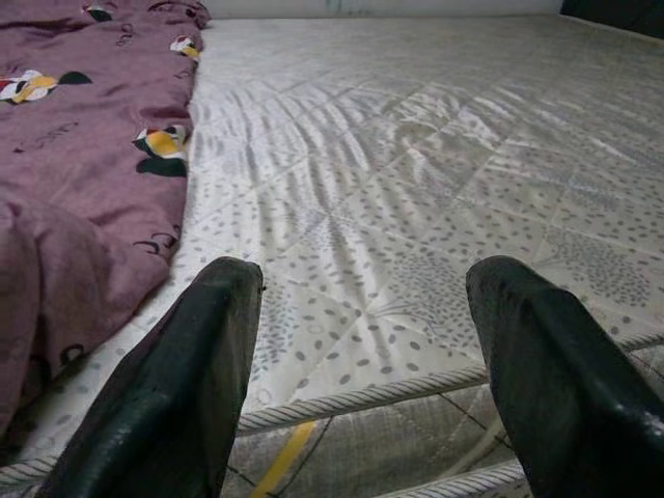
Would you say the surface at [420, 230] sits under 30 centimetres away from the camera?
no

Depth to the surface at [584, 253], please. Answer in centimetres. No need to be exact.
roughly 38 centimetres

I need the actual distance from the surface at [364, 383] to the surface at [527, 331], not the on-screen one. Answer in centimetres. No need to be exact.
roughly 21 centimetres

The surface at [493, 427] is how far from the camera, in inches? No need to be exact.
roughly 11 inches

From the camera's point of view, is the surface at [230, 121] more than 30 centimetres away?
yes

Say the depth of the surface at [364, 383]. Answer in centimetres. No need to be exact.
roughly 27 centimetres

